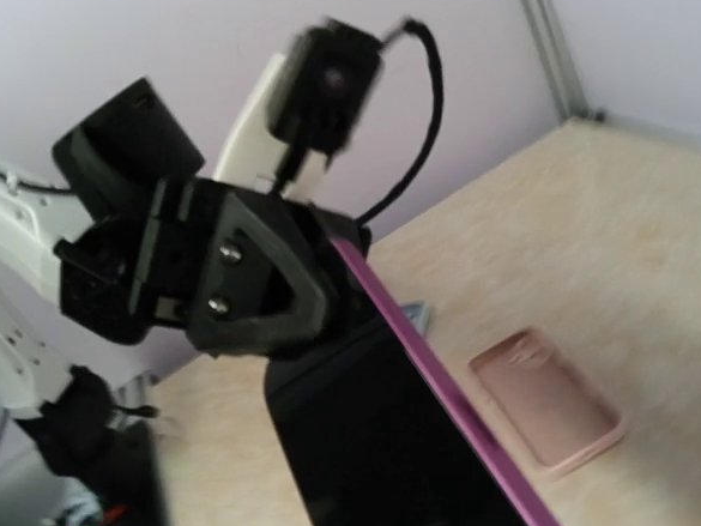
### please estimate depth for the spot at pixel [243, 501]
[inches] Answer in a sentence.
Measured from the camera, the spot at pixel [243, 501] is 20.5 inches away.

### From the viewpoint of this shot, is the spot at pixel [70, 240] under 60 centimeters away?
yes

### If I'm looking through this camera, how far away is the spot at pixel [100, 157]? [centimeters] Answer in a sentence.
The distance between the lens and the spot at pixel [100, 157] is 28.4 centimeters.

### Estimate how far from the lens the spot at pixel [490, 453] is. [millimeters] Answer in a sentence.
The distance from the camera to the spot at pixel [490, 453] is 119 millimeters.

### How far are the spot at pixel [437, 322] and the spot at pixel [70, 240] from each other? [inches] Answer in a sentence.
As the crow flies, the spot at pixel [437, 322] to the spot at pixel [70, 240] is 14.7 inches.

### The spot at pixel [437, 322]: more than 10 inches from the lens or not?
yes

